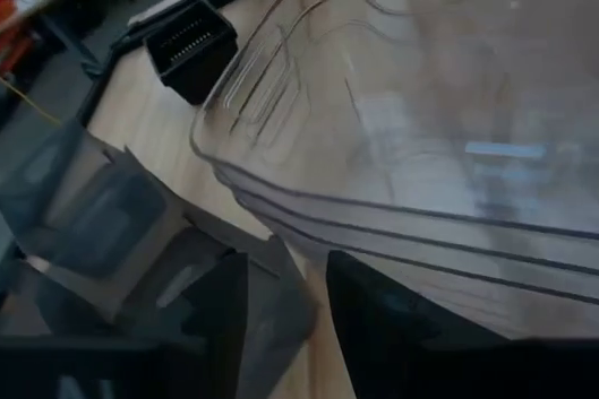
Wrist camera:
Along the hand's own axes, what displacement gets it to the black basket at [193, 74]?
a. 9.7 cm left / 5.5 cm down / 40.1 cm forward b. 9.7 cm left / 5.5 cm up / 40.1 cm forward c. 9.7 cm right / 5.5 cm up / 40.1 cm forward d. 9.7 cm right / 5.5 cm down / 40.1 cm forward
b.
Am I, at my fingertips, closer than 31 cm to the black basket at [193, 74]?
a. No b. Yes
a.
